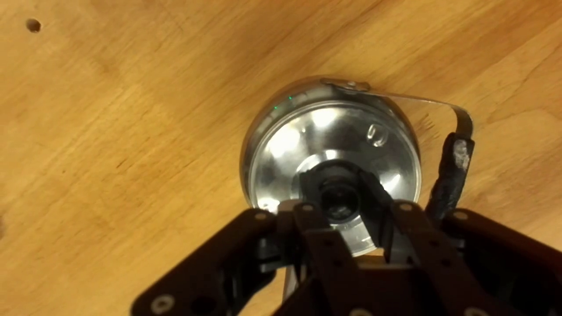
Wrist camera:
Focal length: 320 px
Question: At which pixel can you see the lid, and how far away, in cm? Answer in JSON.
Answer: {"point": [281, 164], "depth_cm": 17.8}

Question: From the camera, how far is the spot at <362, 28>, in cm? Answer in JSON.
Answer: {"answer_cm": 22.6}

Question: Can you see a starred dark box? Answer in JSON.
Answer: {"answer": false}

